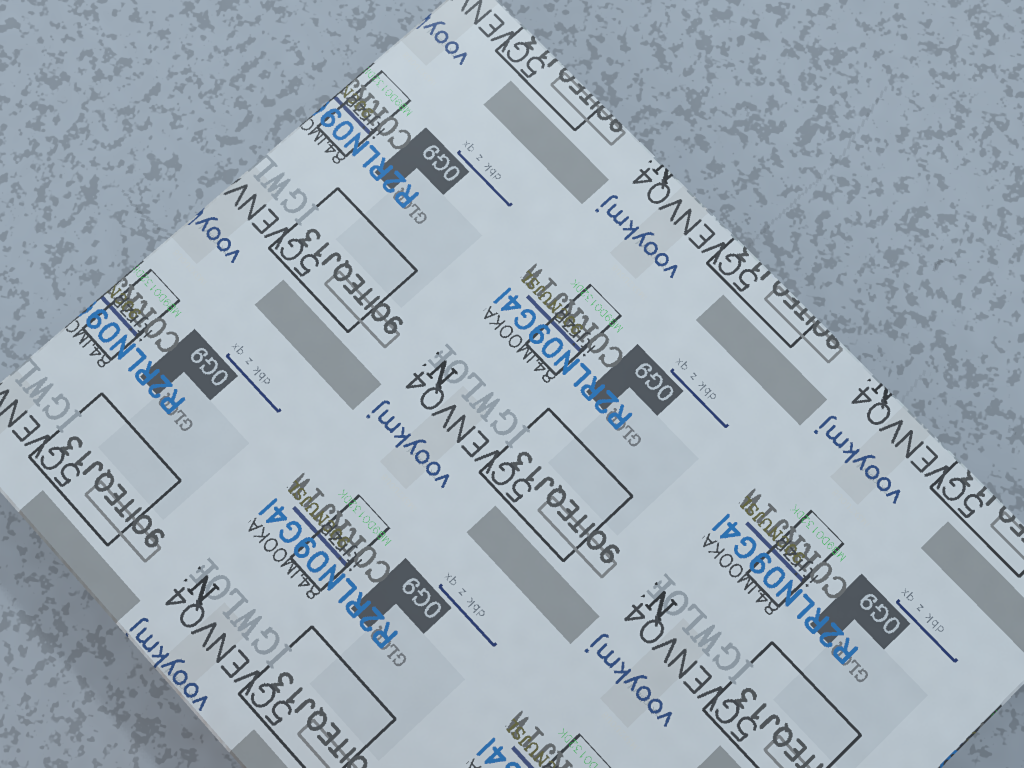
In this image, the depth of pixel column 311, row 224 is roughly 16 in.
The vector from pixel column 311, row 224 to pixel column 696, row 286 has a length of 4 in.
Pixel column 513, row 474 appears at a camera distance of 15 in.
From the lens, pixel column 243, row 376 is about 15 in away.
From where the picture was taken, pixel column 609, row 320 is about 15 in away.
